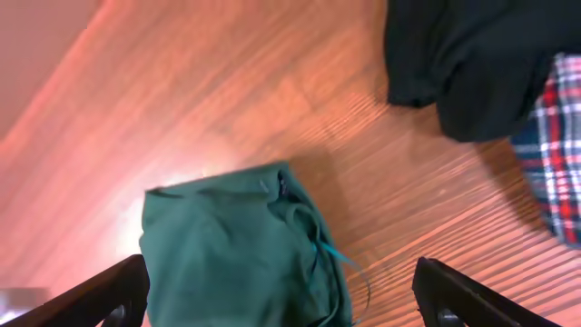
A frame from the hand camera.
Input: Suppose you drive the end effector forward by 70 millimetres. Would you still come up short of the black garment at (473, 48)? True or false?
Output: True.
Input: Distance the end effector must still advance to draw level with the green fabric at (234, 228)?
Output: 204 millimetres.
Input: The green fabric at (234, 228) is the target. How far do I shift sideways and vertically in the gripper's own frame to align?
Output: 62 millimetres to the left, 138 millimetres down.
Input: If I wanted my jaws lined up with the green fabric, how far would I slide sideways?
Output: 62 millimetres to the left.
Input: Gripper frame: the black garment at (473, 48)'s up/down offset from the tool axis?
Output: 60 millimetres up.
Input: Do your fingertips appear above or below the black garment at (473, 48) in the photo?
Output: Below.
